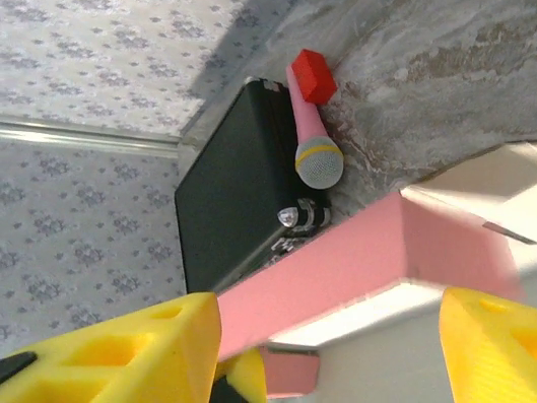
Prompt: If objects were handed over in order from the top of the image to the bottom, which of the pink microphone or the red block at (310, 67) would be handed over first?
A. the pink microphone
B. the red block
Response: B. the red block

Prompt: Moving your eyes upward from the bottom of the picture, which do you hit first: the pink microphone or the red block at (310, 67)?
A. the pink microphone
B. the red block
Response: A. the pink microphone

